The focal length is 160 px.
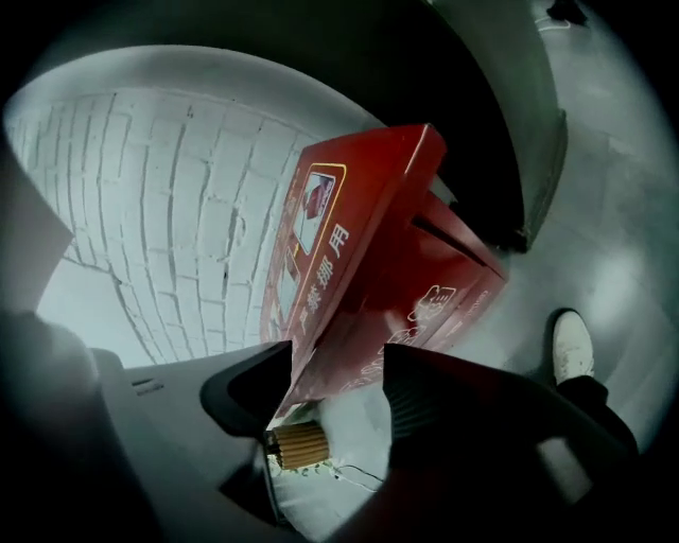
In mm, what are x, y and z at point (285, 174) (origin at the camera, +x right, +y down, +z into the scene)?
(-91, -158, 236)

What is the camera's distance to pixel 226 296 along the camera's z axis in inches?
12.99

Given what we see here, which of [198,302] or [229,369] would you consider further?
[198,302]

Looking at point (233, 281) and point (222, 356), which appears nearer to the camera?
point (222, 356)

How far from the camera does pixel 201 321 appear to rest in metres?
0.346

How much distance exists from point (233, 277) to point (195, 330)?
0.252 meters

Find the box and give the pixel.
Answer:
[361,244]

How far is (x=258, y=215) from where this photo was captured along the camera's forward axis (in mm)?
261

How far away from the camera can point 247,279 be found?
0.325 metres

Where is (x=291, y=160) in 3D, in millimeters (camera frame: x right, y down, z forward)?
(-80, -177, 226)

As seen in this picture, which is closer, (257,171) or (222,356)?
(222,356)

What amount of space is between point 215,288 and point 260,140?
12.43 inches

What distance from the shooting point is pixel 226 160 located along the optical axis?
0.192 meters

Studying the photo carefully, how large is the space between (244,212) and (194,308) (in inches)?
11.41

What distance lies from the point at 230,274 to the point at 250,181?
195mm

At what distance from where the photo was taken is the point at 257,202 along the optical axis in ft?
0.810

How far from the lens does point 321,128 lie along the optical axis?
0.669ft

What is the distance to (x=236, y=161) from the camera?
0.199 meters
